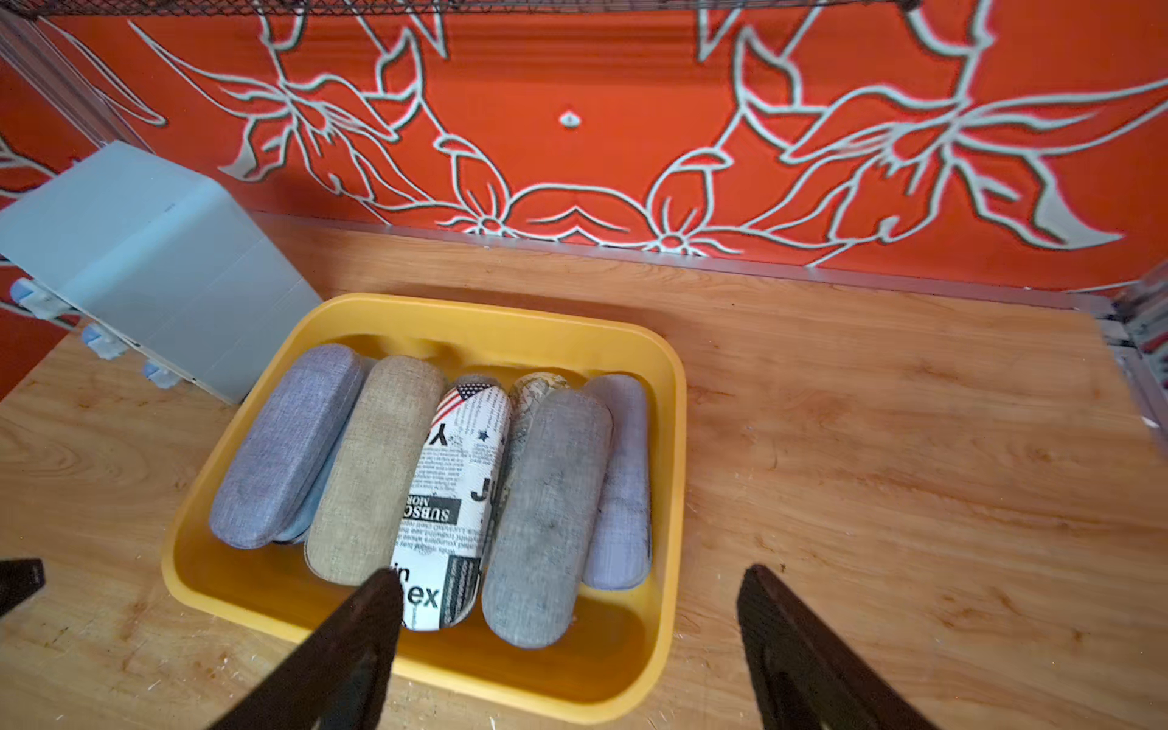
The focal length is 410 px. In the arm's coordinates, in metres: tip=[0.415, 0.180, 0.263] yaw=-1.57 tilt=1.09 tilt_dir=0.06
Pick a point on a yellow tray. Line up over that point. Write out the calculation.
Yellow tray: pixel (622, 629)
Where the gripper would land: (611, 645)
Offset right in the picture ≈ 0.008 m
Offset up in the picture ≈ 0.009 m
Picture right, in the arm's axes = (cos(yaw), sin(yaw)) = (cos(-1.57), sin(-1.57)) = (0.001, -1.000)
Picture up, in the arm's axes = (-sin(yaw), cos(yaw)) = (1.000, 0.001)
Move = offset right × picture right + offset up × picture up = 0.008 × (0.001, -1.000) + 0.009 × (1.000, 0.001) = (0.009, -0.008) m
Goal = tip + move = (0.415, 0.180) + (0.009, -0.008) = (0.424, 0.172) m
Distance to move = √(0.009² + (-0.008)²) = 0.012 m
Lined up to begin with (within 0.02 m)? 0.012 < 0.02, so yes
